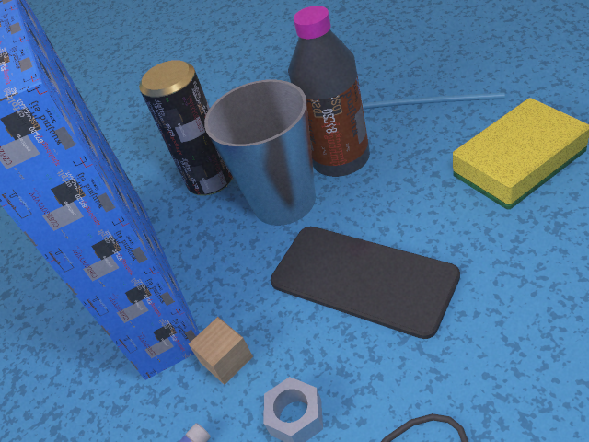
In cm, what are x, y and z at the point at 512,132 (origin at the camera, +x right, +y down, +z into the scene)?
(19.7, -8.0, 54.2)

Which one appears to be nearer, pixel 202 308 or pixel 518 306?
pixel 518 306

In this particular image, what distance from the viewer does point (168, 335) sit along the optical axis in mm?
463

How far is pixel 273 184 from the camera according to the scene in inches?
20.45

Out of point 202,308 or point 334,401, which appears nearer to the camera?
point 334,401

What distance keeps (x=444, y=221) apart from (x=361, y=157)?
0.362 ft

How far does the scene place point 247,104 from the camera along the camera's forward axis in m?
0.55

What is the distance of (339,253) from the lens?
51.9 centimetres

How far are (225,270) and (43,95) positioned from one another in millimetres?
271

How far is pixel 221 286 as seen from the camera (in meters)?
0.53

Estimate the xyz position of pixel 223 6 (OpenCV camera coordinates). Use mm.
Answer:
(-108, -323, 899)

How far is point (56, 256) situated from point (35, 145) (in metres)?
0.08

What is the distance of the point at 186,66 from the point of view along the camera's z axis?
1.771 feet

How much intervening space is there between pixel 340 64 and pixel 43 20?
0.71 m

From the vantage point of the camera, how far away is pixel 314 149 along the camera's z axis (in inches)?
22.92

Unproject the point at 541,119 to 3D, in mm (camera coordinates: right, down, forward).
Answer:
(225, -92, 545)

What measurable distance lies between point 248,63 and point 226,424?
1.594 ft

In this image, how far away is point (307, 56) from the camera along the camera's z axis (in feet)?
1.68

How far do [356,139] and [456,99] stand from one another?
136 millimetres

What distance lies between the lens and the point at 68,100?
393mm
